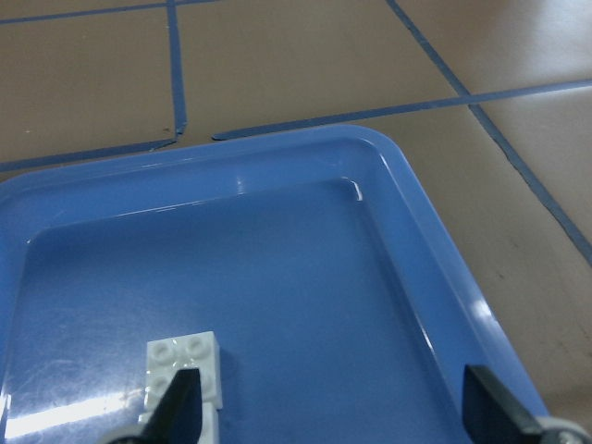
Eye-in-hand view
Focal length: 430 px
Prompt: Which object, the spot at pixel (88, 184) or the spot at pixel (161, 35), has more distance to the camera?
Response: the spot at pixel (161, 35)

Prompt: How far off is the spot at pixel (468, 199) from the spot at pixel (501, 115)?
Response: approximately 105 millimetres

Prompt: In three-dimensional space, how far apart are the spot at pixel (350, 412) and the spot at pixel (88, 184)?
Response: approximately 204 millimetres

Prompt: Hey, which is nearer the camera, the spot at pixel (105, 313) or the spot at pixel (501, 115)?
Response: the spot at pixel (105, 313)

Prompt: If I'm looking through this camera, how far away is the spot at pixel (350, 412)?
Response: approximately 207 millimetres

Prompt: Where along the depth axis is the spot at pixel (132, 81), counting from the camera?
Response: approximately 388 millimetres

